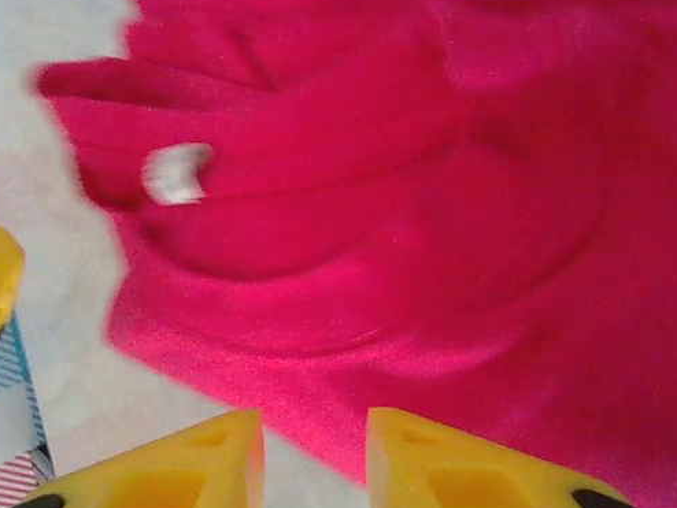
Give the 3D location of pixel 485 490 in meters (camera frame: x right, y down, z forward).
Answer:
(0.019, 0.031, 0.074)

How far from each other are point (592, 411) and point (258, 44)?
148 millimetres

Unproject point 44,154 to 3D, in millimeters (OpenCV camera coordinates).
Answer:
(-203, -69, 356)

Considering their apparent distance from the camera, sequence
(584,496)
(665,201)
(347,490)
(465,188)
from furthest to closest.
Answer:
(347,490) → (465,188) → (665,201) → (584,496)

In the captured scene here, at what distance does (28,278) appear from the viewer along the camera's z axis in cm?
45.3

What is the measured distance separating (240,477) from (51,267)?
398mm

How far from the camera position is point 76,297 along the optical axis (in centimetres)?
38.9

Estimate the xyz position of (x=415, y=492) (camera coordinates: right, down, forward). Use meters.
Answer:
(0.009, 0.028, 0.065)

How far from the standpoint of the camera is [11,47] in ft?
1.128

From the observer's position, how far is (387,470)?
0.073 meters

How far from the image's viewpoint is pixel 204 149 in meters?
0.174

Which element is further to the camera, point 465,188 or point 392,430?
point 465,188

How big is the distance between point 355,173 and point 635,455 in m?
0.102

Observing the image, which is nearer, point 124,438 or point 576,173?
point 576,173

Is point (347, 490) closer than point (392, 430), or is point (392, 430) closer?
point (392, 430)

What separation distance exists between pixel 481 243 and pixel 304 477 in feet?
0.526

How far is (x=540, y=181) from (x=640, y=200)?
23 millimetres

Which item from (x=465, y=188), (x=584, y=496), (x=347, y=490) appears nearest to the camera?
(x=584, y=496)

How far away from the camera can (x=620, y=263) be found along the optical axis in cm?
13.3

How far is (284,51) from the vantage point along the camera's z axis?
17.2cm

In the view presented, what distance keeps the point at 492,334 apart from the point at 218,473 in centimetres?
10.0

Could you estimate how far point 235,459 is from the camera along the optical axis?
0.236ft

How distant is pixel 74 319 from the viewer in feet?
1.325
